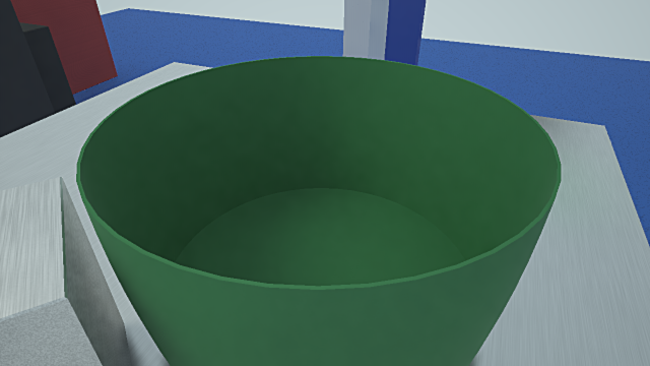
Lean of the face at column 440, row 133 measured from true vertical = 3°
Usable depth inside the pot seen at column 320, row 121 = 12.6 cm
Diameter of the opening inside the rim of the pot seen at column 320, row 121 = 25.1 cm
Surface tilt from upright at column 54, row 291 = 90°
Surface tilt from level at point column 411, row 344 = 87°
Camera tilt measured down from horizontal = 34°
